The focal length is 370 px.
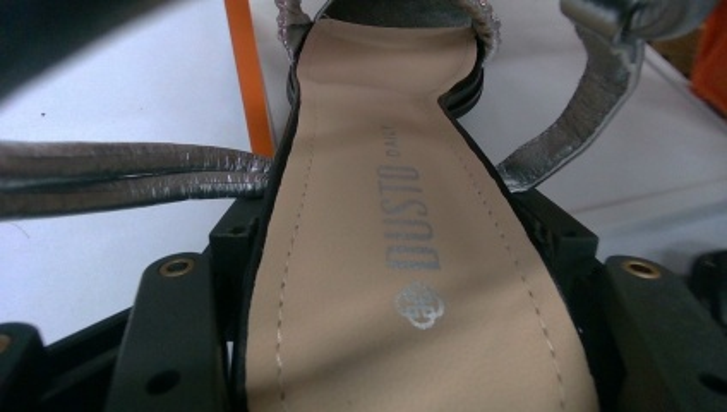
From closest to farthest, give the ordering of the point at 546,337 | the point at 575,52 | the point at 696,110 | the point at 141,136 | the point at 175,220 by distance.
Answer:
the point at 546,337 < the point at 175,220 < the point at 141,136 < the point at 696,110 < the point at 575,52

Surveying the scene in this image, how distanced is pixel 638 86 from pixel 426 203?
7.81 inches

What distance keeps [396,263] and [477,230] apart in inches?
0.76

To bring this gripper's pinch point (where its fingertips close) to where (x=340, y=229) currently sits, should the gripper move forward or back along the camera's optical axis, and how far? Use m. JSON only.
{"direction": "back", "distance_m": 0.038}

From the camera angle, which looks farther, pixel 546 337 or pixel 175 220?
pixel 175 220

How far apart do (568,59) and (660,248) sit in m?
0.121

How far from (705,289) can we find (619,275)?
0.103 m

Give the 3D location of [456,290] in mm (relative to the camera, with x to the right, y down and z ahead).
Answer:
(17, 15, 65)

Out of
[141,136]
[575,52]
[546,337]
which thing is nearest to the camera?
[546,337]

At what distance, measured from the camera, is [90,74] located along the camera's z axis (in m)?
0.178

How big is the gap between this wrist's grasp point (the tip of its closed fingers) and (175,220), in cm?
8.5

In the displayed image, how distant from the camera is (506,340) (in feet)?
0.195

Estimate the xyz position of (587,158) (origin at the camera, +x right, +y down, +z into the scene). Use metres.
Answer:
(0.103, -0.021, 0.169)

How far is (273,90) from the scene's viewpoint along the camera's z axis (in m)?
0.176

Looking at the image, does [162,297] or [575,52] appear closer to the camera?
[162,297]

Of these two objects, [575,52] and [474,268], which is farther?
[575,52]

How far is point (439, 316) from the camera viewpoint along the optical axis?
0.062m

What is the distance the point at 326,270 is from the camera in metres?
0.067

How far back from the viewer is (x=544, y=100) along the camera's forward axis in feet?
0.630

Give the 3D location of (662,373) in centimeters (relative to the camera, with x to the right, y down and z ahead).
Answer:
(4.0, 2.2, 4.9)

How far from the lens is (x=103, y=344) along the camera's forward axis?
6.6 cm

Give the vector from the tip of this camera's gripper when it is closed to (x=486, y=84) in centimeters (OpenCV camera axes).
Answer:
(5.5, -7.0, 8.2)

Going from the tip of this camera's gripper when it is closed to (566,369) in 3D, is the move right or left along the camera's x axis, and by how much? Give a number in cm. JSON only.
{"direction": "right", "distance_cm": 2.1}

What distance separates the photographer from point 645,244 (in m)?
0.156

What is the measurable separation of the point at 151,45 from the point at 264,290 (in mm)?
188

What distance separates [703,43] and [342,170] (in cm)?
22.7

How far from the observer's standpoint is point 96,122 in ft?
0.533
